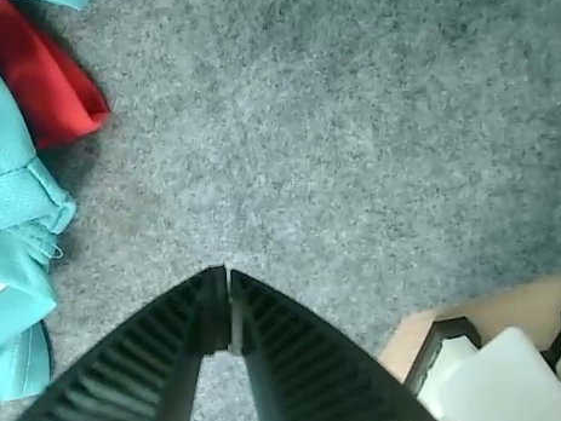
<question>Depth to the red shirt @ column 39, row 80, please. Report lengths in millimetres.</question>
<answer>About 179 millimetres.</answer>
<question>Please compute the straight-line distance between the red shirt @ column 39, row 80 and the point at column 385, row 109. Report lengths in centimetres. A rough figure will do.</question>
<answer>Roughly 12 centimetres.</answer>
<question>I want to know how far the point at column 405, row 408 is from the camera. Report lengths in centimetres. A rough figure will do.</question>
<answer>The depth is 9 centimetres.</answer>
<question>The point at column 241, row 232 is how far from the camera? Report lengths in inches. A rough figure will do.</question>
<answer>Close to 8 inches.</answer>
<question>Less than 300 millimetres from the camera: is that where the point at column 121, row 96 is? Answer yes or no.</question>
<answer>yes</answer>
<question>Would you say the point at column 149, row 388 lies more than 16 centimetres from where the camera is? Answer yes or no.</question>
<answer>no</answer>
